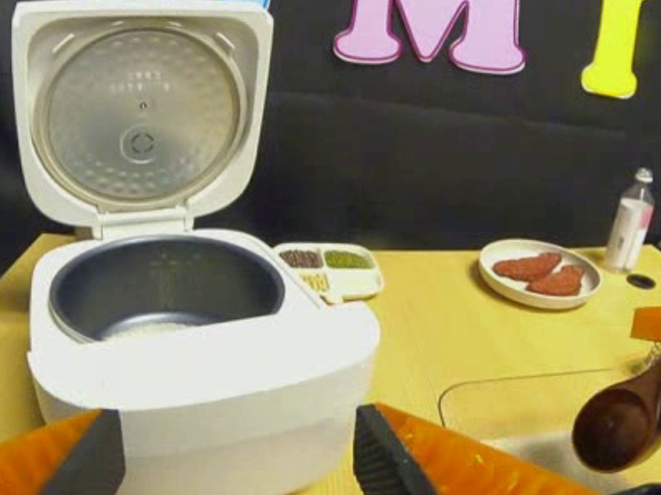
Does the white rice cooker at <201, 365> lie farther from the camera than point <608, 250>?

no

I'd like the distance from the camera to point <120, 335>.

Point <120, 335> sits about 0.489 m away.

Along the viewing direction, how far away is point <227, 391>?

About 0.273 m from the camera.

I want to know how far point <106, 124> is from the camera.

Point <106, 124> sits about 0.444 m away.

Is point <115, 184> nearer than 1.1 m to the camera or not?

yes

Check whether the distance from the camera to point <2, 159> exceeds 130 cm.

no

